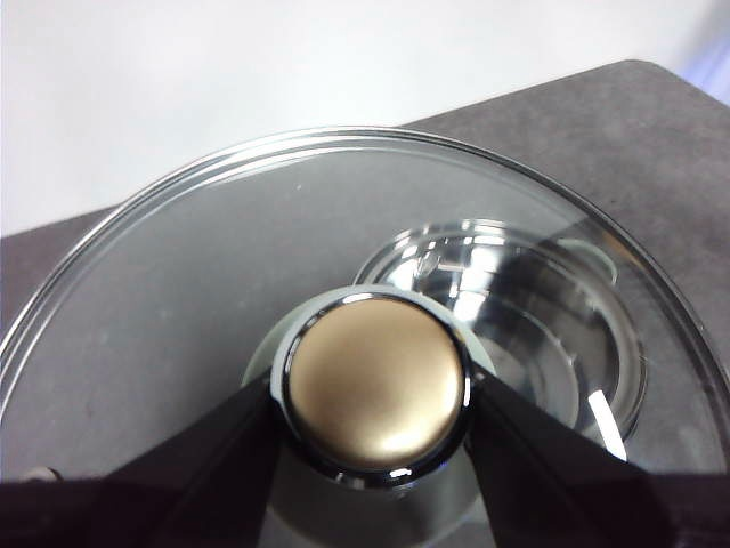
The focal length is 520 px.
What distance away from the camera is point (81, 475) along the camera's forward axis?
19.4 cm

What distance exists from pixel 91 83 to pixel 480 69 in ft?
1.86

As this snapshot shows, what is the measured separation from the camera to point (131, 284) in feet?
0.68

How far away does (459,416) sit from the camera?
10.2 cm

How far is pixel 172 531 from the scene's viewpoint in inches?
2.82

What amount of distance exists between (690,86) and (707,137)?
16.9 centimetres

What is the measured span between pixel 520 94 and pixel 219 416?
0.93 meters

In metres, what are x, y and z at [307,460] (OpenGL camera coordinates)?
(-0.013, -0.035, -0.099)

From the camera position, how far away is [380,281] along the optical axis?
0.34 m

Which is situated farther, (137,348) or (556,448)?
(137,348)

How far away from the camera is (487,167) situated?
247 mm

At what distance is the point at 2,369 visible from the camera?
0.17 metres

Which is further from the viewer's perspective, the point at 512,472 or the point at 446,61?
the point at 446,61

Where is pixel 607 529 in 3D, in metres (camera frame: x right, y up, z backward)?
(0.029, -0.032, -0.065)

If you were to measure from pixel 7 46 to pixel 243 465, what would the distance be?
59.5cm

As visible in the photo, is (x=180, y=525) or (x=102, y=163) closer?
(x=180, y=525)

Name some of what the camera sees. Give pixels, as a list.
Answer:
- glass lid [207, 297]

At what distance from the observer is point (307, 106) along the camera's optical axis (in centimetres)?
73.4
